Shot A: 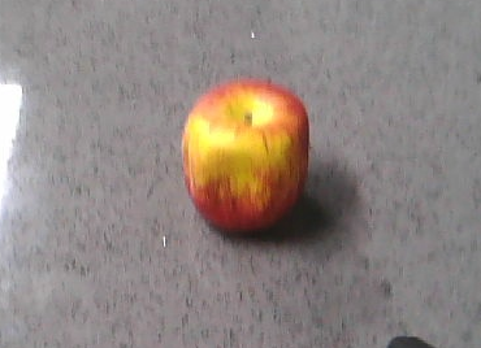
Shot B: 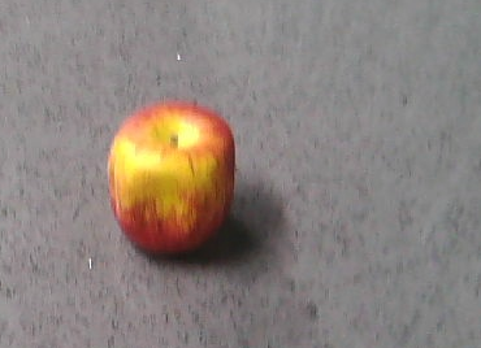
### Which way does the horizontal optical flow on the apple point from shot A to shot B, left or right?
Left.

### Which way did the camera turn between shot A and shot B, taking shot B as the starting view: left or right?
Left.

